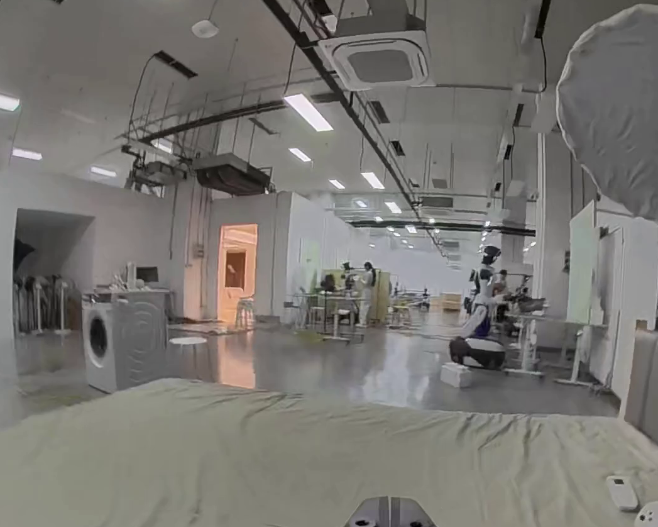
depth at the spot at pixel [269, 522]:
0.51 meters.
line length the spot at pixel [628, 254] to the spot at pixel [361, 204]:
6.31 meters.
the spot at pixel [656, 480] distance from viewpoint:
0.47 meters.
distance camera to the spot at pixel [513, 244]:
6.81 meters.
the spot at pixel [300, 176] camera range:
8.73 meters.
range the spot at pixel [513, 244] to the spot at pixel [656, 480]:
7.09 meters.
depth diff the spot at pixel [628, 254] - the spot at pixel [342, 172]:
-5.92 meters.
